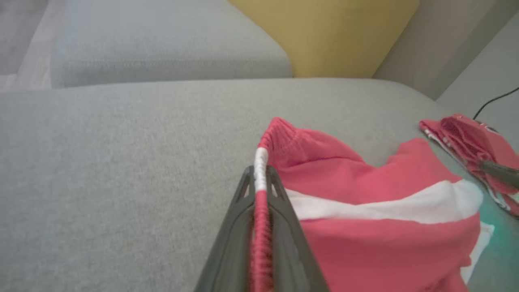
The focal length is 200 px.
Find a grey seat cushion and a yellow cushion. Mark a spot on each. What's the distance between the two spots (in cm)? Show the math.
Grey seat cushion: pixel (130, 41), depth ≈ 38.0 cm
Yellow cushion: pixel (335, 35), depth ≈ 51.4 cm
Difference in the image plane ≈ 46.5 cm
Depth difference = 51.4 - 38.0 = 13.4 cm
Distance = √(difference in the image plane² + depth difference²) = √(46.5² + 13.4²) = 48.4 cm
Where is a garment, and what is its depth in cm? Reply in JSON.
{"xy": [388, 216], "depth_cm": 14.5}
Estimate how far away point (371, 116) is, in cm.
32.8
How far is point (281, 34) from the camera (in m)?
0.646
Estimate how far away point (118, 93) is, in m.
0.243
